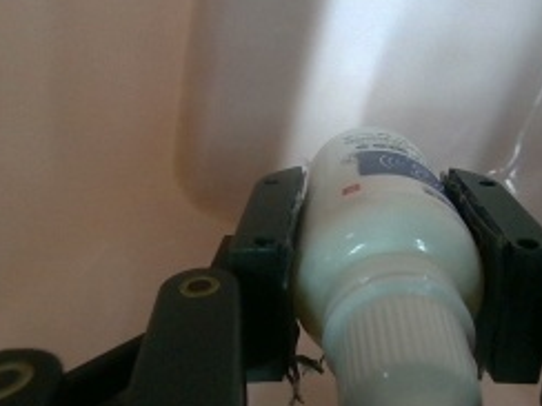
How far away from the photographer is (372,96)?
0.140m

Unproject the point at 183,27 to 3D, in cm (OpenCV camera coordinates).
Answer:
(-2.5, -5.1, 14.1)

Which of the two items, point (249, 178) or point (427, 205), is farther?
point (249, 178)

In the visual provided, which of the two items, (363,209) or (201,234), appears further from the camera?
(201,234)

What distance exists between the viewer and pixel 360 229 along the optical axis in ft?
0.243

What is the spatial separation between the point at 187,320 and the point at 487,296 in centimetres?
4.7

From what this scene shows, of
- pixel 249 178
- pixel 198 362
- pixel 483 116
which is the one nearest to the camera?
pixel 198 362

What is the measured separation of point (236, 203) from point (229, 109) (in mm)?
32

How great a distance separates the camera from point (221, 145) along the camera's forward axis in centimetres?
15.6

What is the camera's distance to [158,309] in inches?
2.71

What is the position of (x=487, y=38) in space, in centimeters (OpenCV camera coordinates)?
(6.0, -4.6, 12.7)

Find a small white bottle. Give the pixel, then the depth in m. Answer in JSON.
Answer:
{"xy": [385, 245], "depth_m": 0.073}

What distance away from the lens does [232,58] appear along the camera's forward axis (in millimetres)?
143

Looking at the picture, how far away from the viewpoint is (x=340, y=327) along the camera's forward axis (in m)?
0.067

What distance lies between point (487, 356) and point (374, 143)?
1.75 inches

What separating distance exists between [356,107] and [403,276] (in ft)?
0.277

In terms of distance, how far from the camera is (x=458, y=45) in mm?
129

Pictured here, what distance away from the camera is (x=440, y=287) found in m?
0.067

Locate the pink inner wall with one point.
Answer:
(23, 89)
